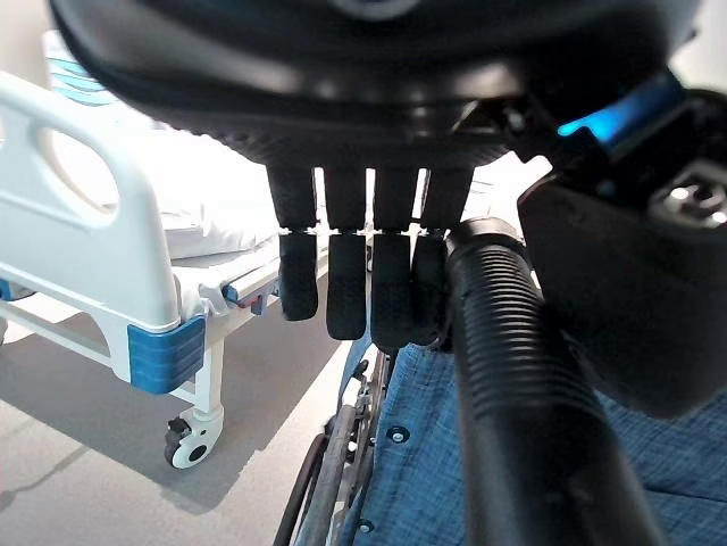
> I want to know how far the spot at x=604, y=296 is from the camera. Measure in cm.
6 centimeters
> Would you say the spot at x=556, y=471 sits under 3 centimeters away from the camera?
no
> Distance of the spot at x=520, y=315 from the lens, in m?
0.07 meters
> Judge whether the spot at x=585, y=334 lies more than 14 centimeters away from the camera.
no
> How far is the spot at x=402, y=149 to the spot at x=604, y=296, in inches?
2 inches
